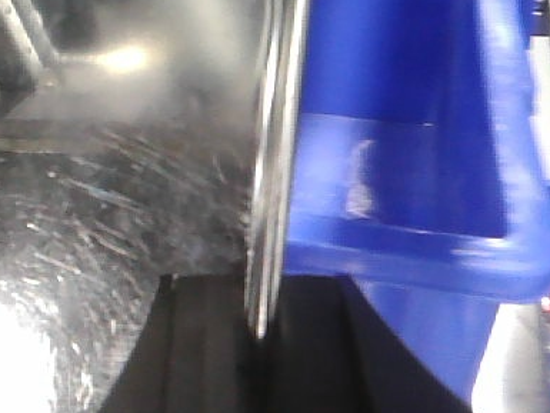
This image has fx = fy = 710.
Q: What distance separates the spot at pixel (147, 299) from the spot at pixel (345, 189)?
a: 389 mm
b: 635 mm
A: a
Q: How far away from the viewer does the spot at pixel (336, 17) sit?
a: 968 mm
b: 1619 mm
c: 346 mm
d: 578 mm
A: d
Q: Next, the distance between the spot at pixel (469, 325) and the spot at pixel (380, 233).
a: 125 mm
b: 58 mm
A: b
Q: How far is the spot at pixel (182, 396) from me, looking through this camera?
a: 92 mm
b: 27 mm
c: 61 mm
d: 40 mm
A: a
